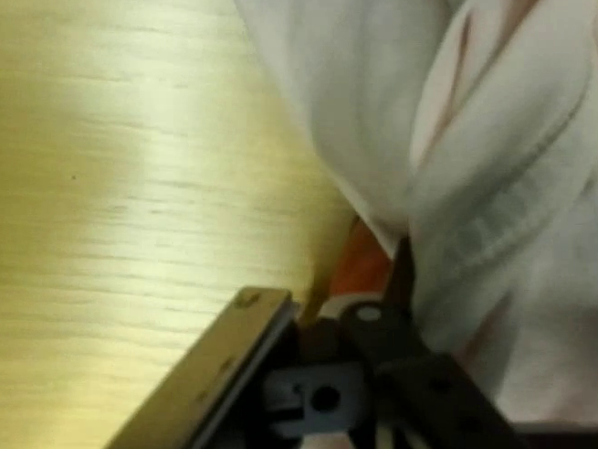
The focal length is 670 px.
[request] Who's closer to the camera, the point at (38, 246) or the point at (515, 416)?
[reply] The point at (515, 416), it seems.
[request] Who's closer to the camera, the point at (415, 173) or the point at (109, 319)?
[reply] The point at (415, 173), it seems.
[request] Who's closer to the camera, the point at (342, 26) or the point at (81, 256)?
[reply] The point at (342, 26), it seems.
